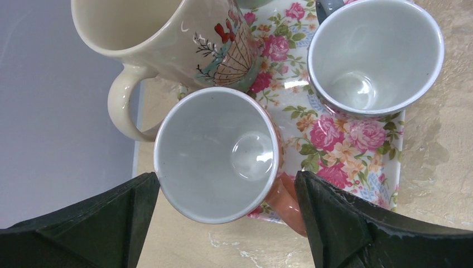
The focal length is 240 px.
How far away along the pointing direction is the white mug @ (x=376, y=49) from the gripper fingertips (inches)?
3.0 inches in the pointing direction.
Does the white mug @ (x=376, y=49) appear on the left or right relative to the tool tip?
The white mug @ (x=376, y=49)? right.
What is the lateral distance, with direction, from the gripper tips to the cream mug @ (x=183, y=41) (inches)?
I'd say 0.9 inches to the left.
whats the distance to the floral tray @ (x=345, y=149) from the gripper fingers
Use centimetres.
I'd put it at 12.2 centimetres.
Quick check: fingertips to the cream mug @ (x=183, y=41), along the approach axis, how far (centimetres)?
About 4.8 centimetres.
